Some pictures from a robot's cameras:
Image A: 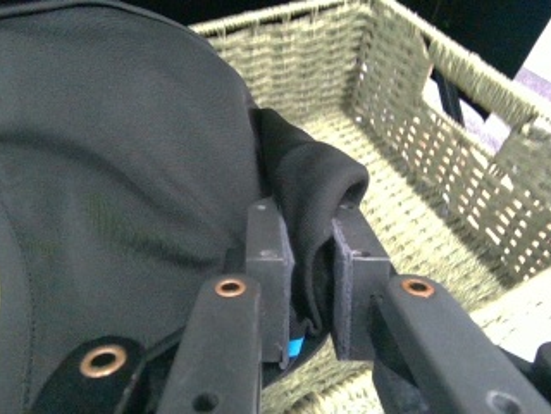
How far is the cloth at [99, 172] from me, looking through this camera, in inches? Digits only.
5.5
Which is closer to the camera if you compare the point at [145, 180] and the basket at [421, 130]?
point at [145, 180]
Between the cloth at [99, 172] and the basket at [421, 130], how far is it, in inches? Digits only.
10.4
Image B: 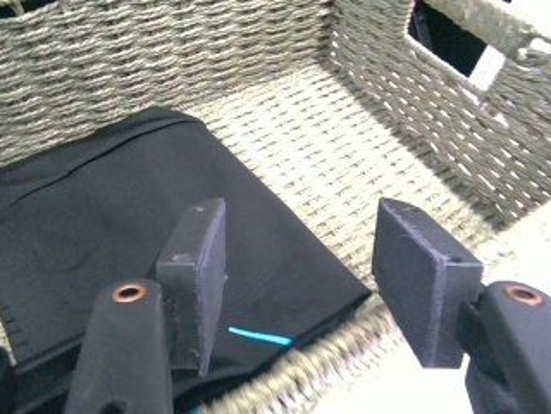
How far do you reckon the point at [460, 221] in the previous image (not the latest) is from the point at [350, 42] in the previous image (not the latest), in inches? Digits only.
7.3
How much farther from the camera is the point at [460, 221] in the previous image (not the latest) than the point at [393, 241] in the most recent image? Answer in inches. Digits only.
8.4
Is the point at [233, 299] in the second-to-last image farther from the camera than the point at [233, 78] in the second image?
no
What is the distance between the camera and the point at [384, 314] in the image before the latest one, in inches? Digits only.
2.7
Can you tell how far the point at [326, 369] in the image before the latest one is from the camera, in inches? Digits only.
9.2
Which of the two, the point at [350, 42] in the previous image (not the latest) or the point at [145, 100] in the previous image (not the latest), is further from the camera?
point at [350, 42] in the previous image (not the latest)
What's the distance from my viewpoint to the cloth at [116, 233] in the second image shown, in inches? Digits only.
8.7
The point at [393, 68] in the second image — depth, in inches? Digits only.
11.7
